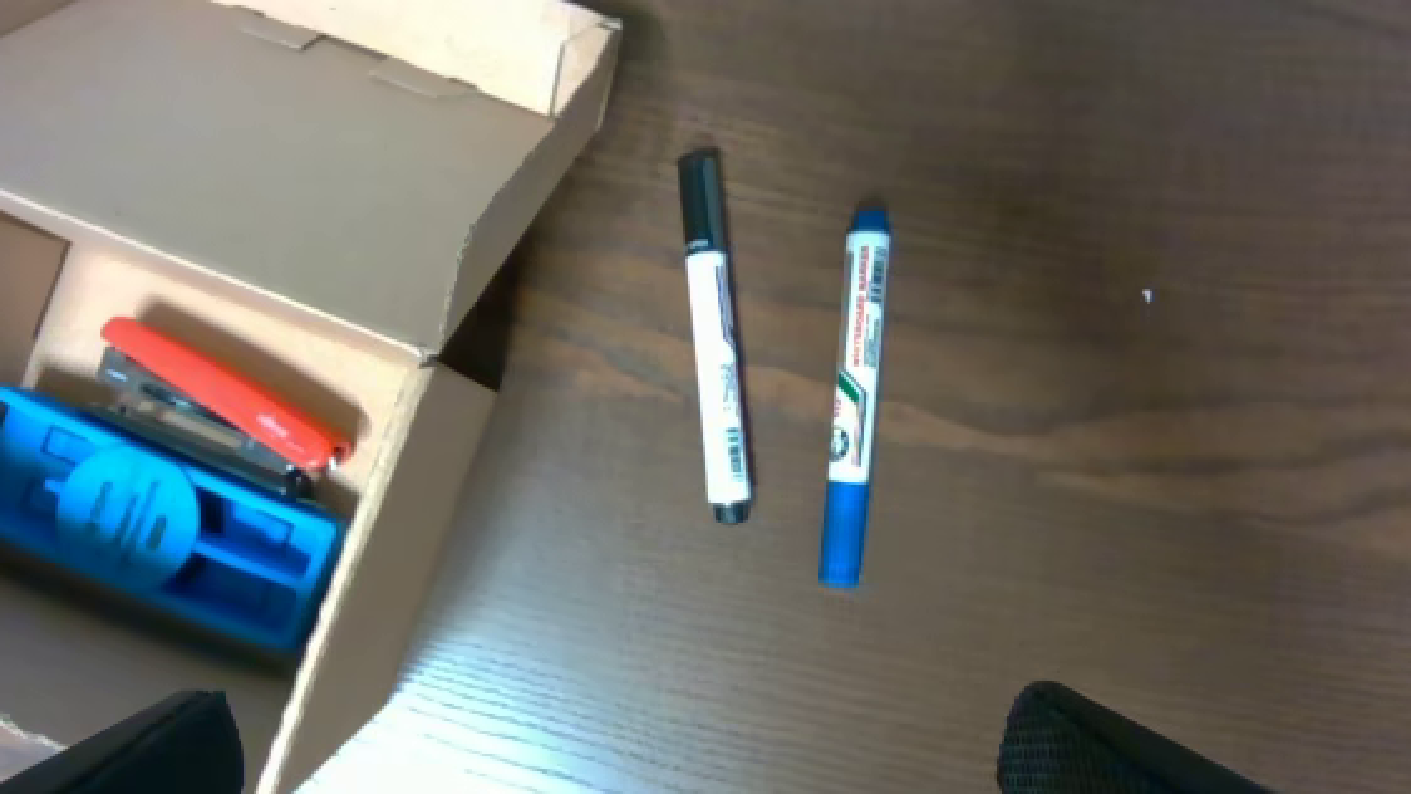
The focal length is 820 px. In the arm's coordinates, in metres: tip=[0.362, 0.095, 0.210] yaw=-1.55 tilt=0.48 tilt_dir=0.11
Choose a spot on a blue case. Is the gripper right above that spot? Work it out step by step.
Blue case: at (219, 551)
Where the gripper would land: (638, 569)
Gap right in the picture ≈ -0.153 m
Gap up in the picture ≈ 0.007 m
Picture right, in the arm's axes = (cos(yaw), sin(yaw)) = (cos(-1.55), sin(-1.55)) = (0.021, -1.000)
Picture up, in the arm's axes = (-sin(yaw), cos(yaw)) = (1.000, 0.021)
Move = gap right × picture right + gap up × picture up = -0.153 × (0.021, -1.000) + 0.007 × (1.000, 0.021) = (0.004, 0.153) m
Goal = tip + move = (0.362, 0.095) + (0.004, 0.153) = (0.366, 0.248) m
Distance to move = √(0.004² + 0.153²) = 0.153 m
Lined up (within 0.02 m)? 0.153 ≥ 0.02, so no
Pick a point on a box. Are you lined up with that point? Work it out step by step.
Box: at (184, 164)
Where the gripper would land: (638, 569)
Gap right in the picture ≈ -0.138 m
Gap up in the picture ≈ 0.128 m
Picture right, in the arm's axes = (cos(yaw), sin(yaw)) = (cos(-1.55), sin(-1.55)) = (0.021, -1.000)
Picture up, in the arm's axes = (-sin(yaw), cos(yaw)) = (1.000, 0.021)
Move = gap right × picture right + gap up × picture up = -0.138 × (0.021, -1.000) + 0.128 × (1.000, 0.021) = (0.125, 0.141) m
Goal = tip + move = (0.362, 0.095) + (0.125, 0.141) = (0.487, 0.236) m
Distance to move = √(0.125² + 0.141²) = 0.188 m
Lined up (within 0.02 m)? 0.188 ≥ 0.02, so no
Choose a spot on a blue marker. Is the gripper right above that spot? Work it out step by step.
Blue marker: at (872, 224)
Where the gripper would land: (638, 569)
Gap right in the picture ≈ 0.086 m
Gap up in the picture ≈ 0.129 m
Picture right, in the arm's axes = (cos(yaw), sin(yaw)) = (cos(-1.55), sin(-1.55)) = (0.021, -1.000)
Picture up, in the arm's axes = (-sin(yaw), cos(yaw)) = (1.000, 0.021)
Move = gap right × picture right + gap up × picture up = 0.086 × (0.021, -1.000) + 0.129 × (1.000, 0.021) = (0.131, -0.083) m
Goal = tip + move = (0.362, 0.095) + (0.131, -0.083) = (0.493, 0.012) m
Distance to move = √(0.131² + (-0.083)²) = 0.155 m
Lined up (within 0.02 m)? 0.155 ≥ 0.02, so no
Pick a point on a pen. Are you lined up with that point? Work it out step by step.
Pen: at (699, 164)
Where the gripper would land: (638, 569)
Gap right in the picture ≈ 0.022 m
Gap up in the picture ≈ 0.153 m
Picture right, in the arm's axes = (cos(yaw), sin(yaw)) = (cos(-1.55), sin(-1.55)) = (0.021, -1.000)
Picture up, in the arm's axes = (-sin(yaw), cos(yaw)) = (1.000, 0.021)
Move = gap right × picture right + gap up × picture up = 0.022 × (0.021, -1.000) + 0.153 × (1.000, 0.021) = (0.153, -0.019) m
Goal = tip + move = (0.362, 0.095) + (0.153, -0.019) = (0.515, 0.076) m
Distance to move = √(0.153² + (-0.019)²) = 0.154 m
Lined up (within 0.02 m)? 0.154 ≥ 0.02, so no
